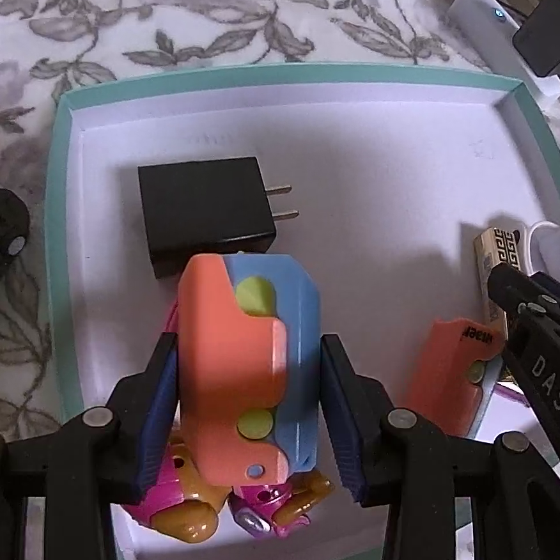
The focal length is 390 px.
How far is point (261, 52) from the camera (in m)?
0.222
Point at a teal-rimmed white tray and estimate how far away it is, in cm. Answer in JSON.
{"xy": [56, 238], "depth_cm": 14.7}
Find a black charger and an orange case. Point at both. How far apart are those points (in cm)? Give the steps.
Black charger: at (206, 218), depth ~ 15.1 cm
Orange case: at (449, 372), depth ~ 13.7 cm
Difference across the image ~ 11.5 cm
Depth difference = 15.1 - 13.7 = 1.4 cm
Distance = sqrt(difference across the image**2 + depth difference**2) = sqrt(11.5**2 + 1.4**2) = 11.6 cm
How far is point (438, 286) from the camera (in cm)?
18.2
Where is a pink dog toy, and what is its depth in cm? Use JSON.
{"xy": [200, 513], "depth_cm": 10.6}
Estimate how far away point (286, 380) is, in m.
0.102
